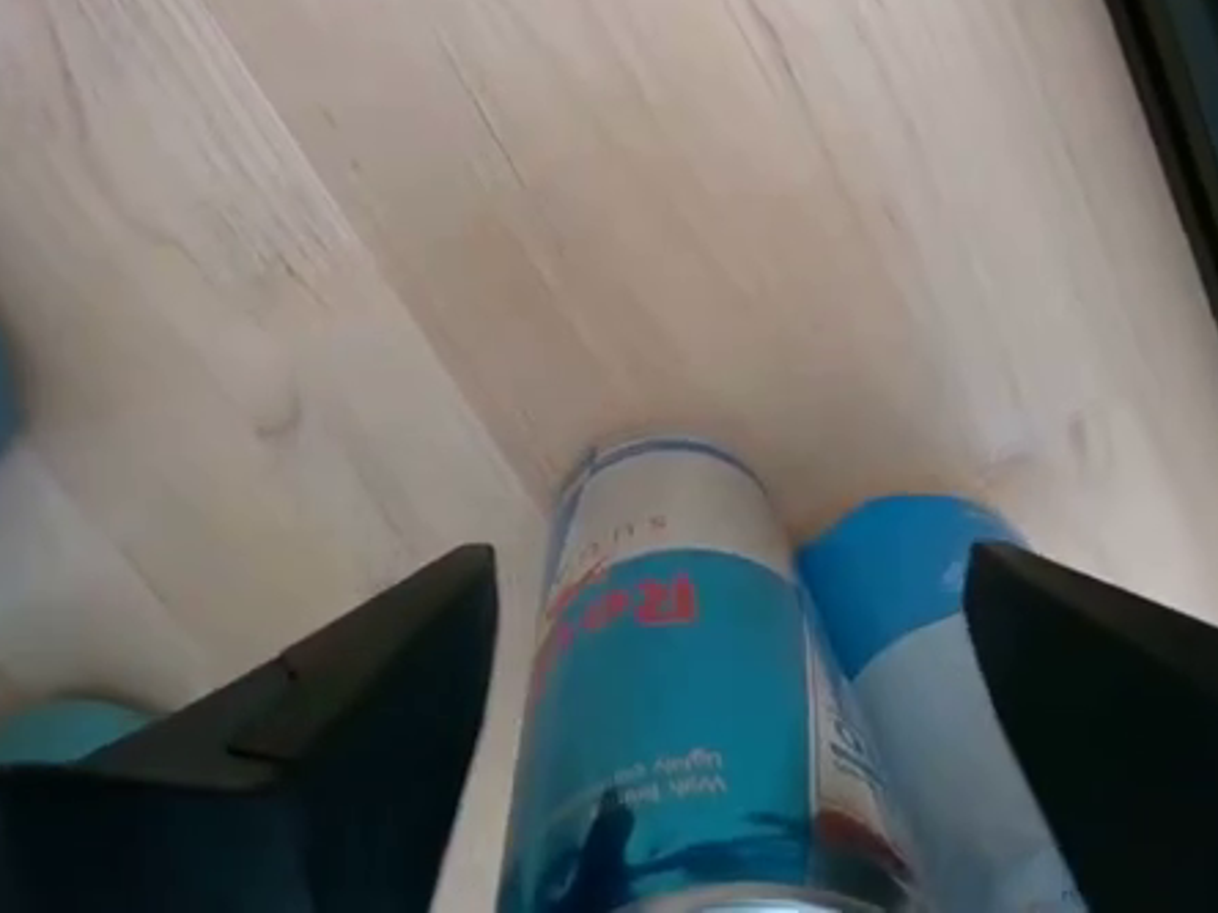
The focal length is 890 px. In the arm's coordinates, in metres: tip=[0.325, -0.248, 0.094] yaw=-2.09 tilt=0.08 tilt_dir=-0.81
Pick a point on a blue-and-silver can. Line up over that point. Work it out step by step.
Blue-and-silver can: pixel (673, 667)
Spot straight below the gripper: (685, 391)
Gap right in the image ≈ -0.008 m
Gap up in the image ≈ -0.013 m
Image right, in the arm's axes = (cos(yaw), sin(yaw)) = (cos(-2.09), sin(-2.09)) = (-0.496, -0.868)
Image up, in the arm's axes = (-sin(yaw), cos(yaw)) = (0.868, -0.496)
Move = gap right × image right + gap up × image up = -0.008 × (-0.496, -0.868) + (-0.013) × (0.868, -0.496) = (-0.007, 0.013) m
Goal = tip + move = (0.325, -0.248) + (-0.007, 0.013) = (0.318, -0.235) m
Distance to move = √((-0.007)² + 0.013²) = 0.015 m
Lined up before the move (within 0.02 m)? 0.015 < 0.02, so yes
